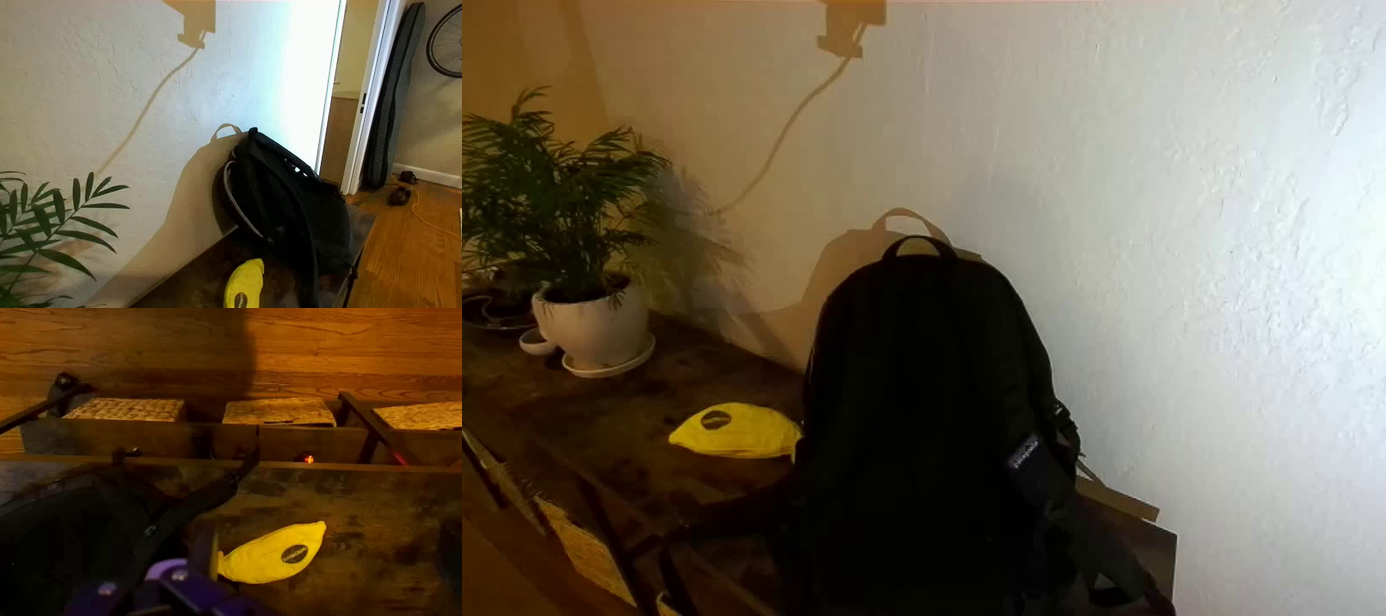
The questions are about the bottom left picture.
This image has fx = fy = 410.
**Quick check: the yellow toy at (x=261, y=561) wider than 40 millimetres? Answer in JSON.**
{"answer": true}

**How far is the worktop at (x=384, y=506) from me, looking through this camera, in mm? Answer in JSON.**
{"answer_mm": 734}

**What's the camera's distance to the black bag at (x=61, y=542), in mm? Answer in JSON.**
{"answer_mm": 669}

